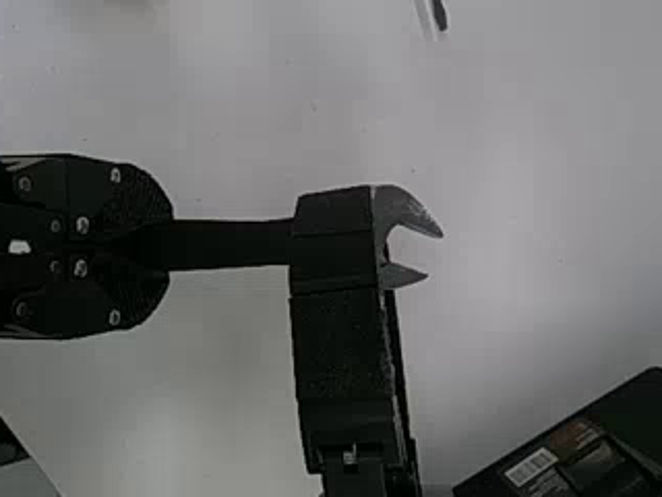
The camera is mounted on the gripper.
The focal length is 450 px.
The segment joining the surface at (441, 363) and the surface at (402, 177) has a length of 16.4 cm.
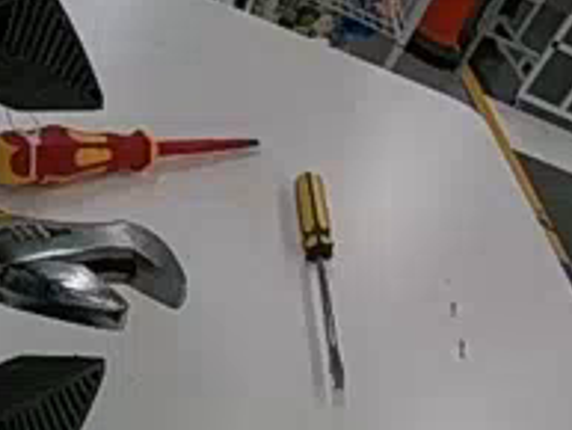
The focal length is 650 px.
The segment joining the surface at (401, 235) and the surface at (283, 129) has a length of 13.6 cm.
